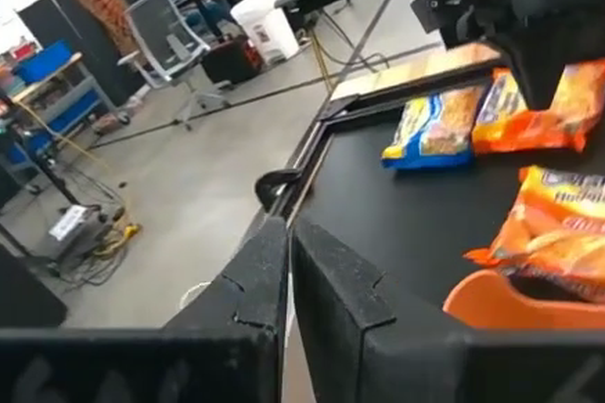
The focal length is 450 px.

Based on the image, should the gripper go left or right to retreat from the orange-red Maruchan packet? left
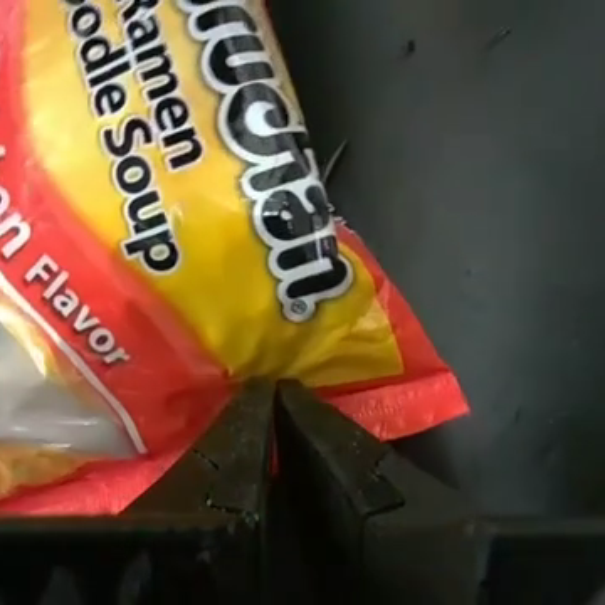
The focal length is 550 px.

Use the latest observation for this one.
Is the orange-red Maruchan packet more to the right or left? left
